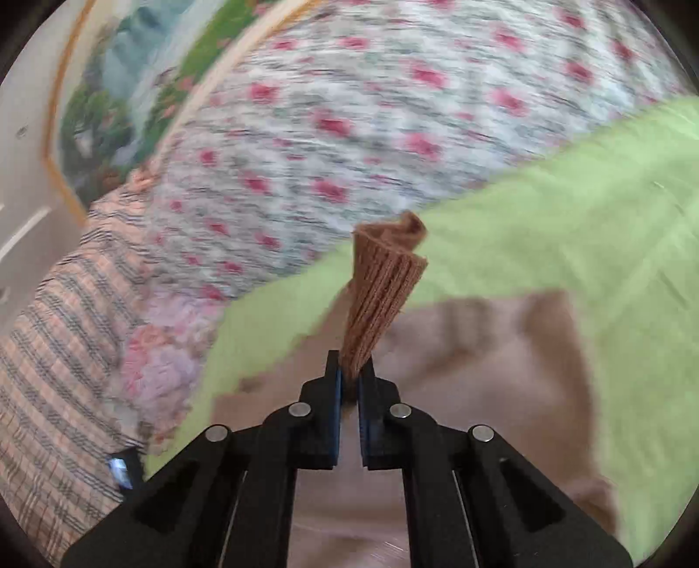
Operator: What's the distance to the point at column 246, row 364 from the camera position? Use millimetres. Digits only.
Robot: 427
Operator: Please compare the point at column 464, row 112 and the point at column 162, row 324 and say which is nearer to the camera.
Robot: point at column 464, row 112
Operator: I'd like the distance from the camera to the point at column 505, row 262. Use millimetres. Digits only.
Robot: 247
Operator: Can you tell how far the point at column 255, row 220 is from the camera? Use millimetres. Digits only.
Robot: 424
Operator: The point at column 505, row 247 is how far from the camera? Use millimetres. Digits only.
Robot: 253
